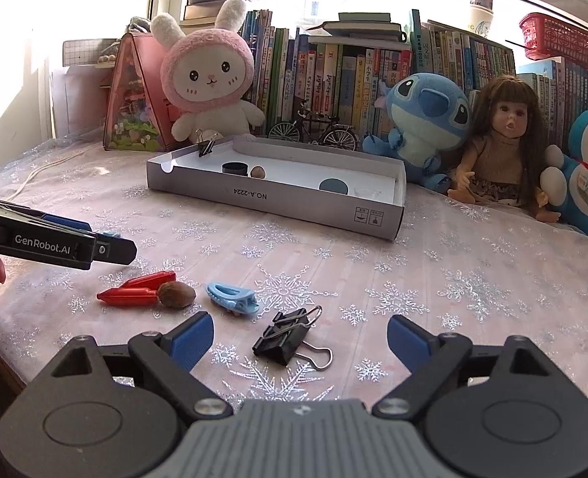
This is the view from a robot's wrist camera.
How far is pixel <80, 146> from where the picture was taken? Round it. 58 cm
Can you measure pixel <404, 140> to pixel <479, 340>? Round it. 36 cm
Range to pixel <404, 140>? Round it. 46 cm
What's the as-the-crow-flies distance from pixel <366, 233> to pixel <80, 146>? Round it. 66 cm
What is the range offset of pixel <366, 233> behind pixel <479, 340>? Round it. 12 cm
